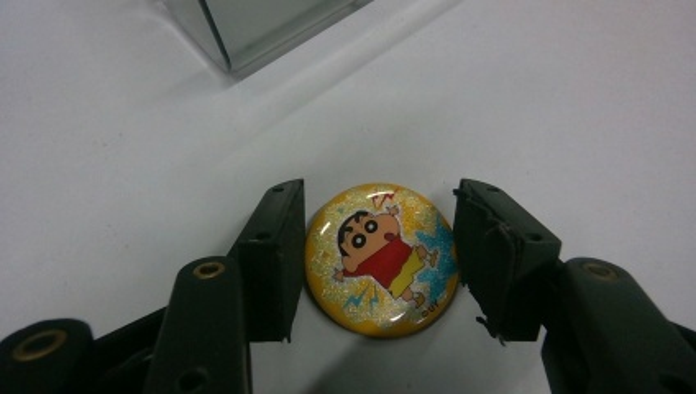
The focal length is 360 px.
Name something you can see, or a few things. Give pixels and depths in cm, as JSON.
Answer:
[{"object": "round badge", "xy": [381, 261], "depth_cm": 10.3}]

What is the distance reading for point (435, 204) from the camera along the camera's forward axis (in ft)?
0.381

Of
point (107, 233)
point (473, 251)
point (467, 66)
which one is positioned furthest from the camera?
point (467, 66)

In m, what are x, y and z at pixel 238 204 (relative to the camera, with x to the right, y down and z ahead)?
(-0.036, 0.002, 0.116)

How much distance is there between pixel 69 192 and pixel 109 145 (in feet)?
0.066

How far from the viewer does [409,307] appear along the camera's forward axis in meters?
0.099

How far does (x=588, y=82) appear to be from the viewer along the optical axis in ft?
0.443

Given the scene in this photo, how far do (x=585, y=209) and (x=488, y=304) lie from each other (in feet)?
0.205

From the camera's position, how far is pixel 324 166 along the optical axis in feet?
0.398

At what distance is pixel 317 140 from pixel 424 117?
0.039 metres

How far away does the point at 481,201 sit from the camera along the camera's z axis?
8.5 cm

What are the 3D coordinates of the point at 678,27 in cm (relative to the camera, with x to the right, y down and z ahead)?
(13.6, -7.0, 14.6)

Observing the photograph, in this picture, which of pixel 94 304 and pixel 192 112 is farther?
pixel 192 112

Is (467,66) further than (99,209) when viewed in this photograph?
Yes

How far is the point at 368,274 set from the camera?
0.102 metres

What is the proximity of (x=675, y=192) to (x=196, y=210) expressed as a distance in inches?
6.24

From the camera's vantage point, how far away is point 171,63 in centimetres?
13.8

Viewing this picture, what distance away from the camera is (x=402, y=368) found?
0.321 feet
